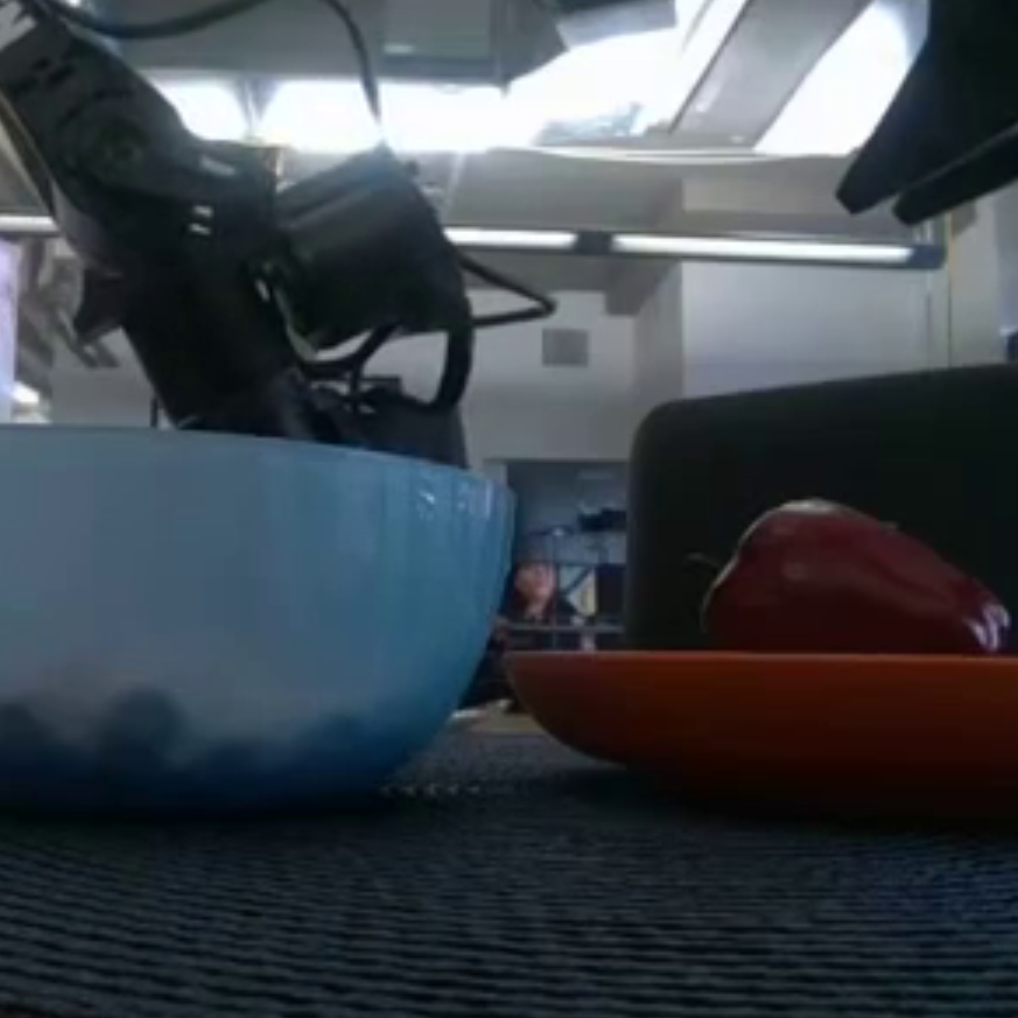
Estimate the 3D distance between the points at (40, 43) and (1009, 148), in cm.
37.2
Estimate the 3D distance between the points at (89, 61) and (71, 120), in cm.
2.7
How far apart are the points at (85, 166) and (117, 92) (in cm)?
3.3
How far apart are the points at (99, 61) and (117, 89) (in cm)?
1.4
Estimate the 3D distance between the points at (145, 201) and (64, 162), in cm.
3.2
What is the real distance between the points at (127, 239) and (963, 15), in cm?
29.0
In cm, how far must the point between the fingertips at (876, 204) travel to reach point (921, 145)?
5.8
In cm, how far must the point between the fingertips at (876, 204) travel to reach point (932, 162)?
5.8
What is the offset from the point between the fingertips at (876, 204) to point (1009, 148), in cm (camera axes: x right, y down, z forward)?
5.4, -2.4, 0.8
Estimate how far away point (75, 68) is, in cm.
43.5
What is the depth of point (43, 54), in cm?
44.0
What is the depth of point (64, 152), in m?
0.426
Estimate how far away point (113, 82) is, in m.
0.433
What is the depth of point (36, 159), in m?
0.433
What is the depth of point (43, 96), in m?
0.430
